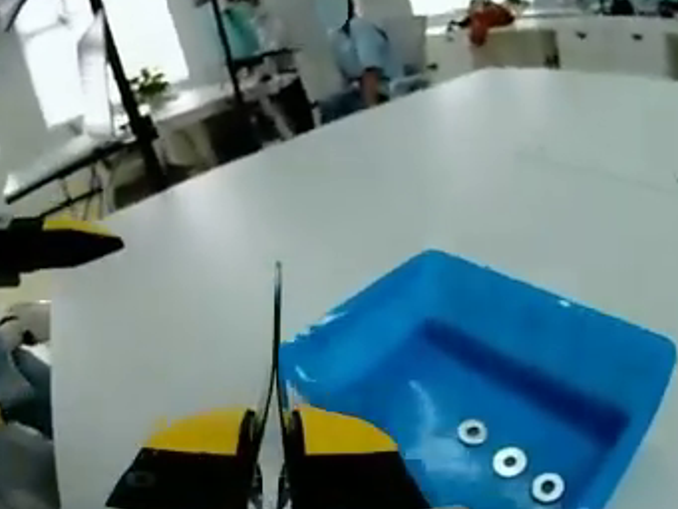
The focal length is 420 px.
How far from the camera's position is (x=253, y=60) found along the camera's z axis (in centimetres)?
165.8

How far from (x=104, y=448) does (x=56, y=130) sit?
13.887 feet

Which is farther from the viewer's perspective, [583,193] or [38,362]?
[38,362]

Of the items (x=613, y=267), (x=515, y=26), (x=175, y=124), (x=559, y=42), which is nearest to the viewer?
(x=613, y=267)

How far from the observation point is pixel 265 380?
268 mm

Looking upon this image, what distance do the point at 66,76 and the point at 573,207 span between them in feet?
14.197

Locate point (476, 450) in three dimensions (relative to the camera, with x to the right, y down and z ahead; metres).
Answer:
(0.072, 0.099, 0.189)

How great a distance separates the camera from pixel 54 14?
2.890m

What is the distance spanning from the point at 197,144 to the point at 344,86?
1.156m

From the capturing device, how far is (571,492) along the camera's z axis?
15.1 centimetres

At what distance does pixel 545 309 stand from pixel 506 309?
0.026m

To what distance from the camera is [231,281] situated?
38.7 cm

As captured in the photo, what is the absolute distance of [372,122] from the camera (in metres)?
0.790

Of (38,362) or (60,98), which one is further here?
(60,98)

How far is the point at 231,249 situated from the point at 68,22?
4172 mm

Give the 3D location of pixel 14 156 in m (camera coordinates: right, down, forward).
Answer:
(-3.150, -0.900, 3.147)

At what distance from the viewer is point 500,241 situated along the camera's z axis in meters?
0.349

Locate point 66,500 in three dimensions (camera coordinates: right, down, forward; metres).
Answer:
(-0.155, 0.158, 0.185)

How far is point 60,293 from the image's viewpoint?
429mm

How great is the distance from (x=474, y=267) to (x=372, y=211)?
0.228m

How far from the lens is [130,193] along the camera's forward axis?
197.4cm

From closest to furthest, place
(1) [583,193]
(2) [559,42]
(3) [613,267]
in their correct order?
(3) [613,267]
(1) [583,193]
(2) [559,42]

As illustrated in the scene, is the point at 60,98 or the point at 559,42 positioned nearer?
the point at 559,42
